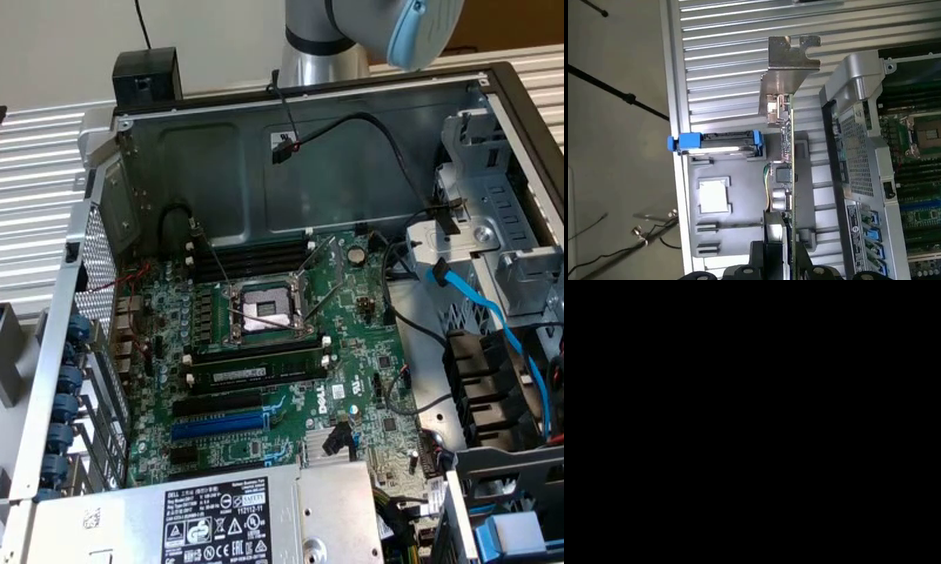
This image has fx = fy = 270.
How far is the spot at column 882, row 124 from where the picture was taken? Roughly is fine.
464 mm.

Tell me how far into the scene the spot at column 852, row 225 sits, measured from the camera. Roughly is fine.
447 mm.

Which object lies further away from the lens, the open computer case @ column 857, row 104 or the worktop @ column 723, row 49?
The worktop.

